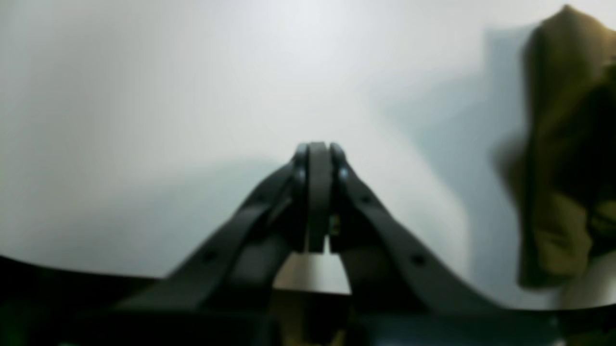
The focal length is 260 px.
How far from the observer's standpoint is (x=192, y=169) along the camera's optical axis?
122 mm

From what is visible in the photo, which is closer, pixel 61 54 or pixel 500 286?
pixel 61 54

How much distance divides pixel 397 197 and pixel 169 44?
5.18 inches

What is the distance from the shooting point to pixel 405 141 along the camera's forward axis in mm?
138

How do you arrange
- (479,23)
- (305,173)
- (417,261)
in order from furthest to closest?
(479,23) > (305,173) > (417,261)

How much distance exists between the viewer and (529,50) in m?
0.147

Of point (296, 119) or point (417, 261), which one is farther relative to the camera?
point (296, 119)

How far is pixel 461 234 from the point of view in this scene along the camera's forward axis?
14.6 centimetres

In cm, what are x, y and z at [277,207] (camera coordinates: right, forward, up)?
(-1.1, 8.4, -1.0)

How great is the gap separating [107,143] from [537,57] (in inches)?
9.03

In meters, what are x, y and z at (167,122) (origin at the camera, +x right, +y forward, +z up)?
(-0.066, 0.118, 0.024)

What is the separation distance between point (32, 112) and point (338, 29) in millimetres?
140

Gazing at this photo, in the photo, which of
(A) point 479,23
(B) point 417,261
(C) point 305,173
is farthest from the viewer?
(A) point 479,23

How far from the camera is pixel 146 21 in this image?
0.114m

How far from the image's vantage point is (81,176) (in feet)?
0.374

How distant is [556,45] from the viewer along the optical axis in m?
0.143

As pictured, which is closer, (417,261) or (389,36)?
(417,261)

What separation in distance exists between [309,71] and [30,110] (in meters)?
0.122

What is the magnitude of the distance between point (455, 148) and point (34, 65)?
20.1 centimetres

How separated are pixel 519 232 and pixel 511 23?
119 mm

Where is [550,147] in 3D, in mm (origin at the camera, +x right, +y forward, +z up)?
(134, 146, 16)

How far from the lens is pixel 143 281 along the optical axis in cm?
12.1

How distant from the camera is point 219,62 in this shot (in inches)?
4.72
